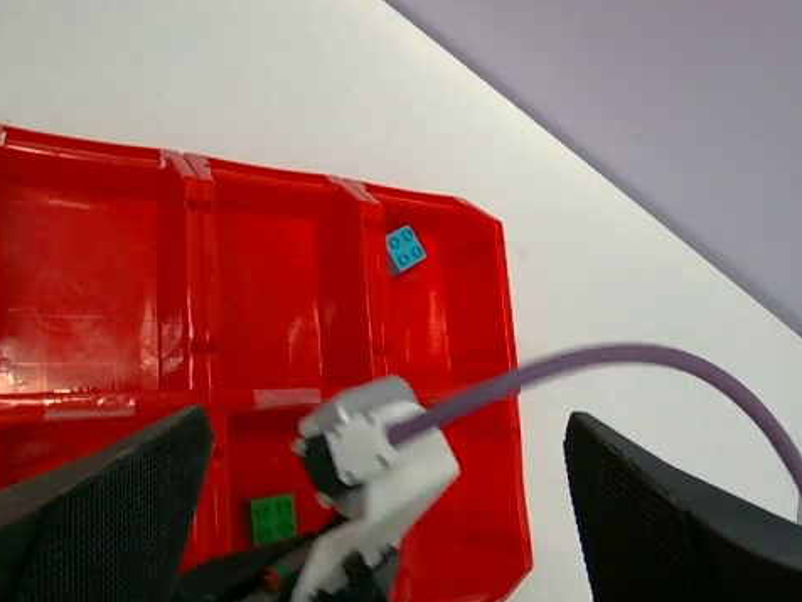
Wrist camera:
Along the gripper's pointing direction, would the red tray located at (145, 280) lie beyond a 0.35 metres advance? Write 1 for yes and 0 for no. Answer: 0
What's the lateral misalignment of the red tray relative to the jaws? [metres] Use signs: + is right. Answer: -0.179
